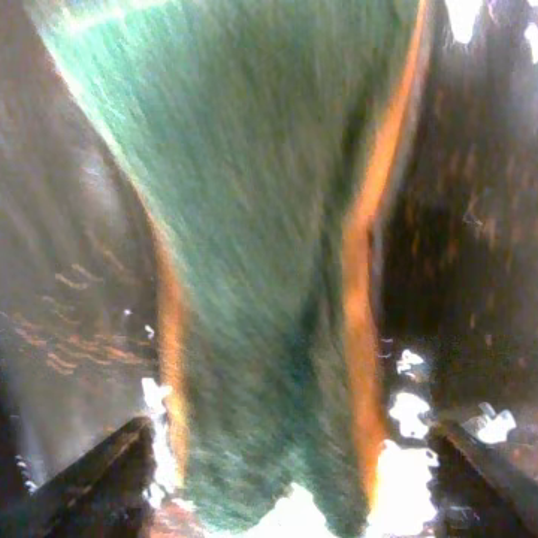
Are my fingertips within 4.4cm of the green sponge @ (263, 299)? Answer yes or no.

yes

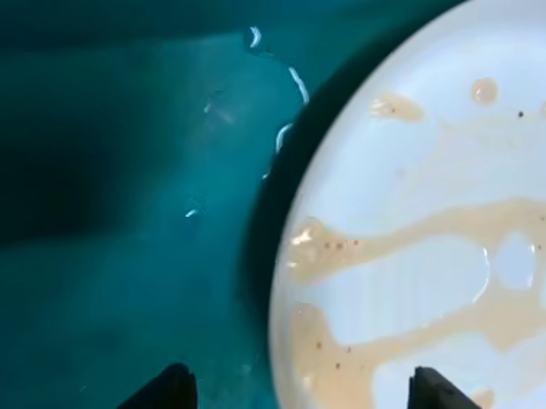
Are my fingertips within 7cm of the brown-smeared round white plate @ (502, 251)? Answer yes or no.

no

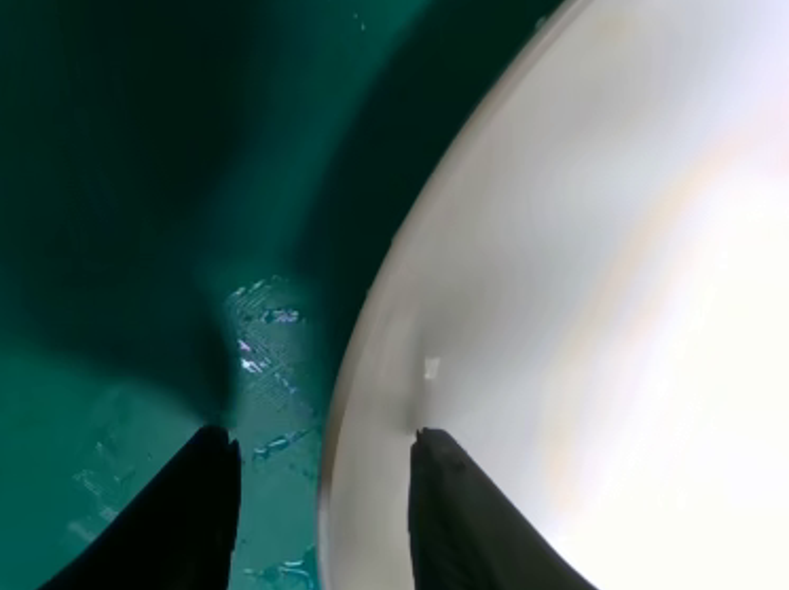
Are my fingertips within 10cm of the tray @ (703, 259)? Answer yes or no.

yes

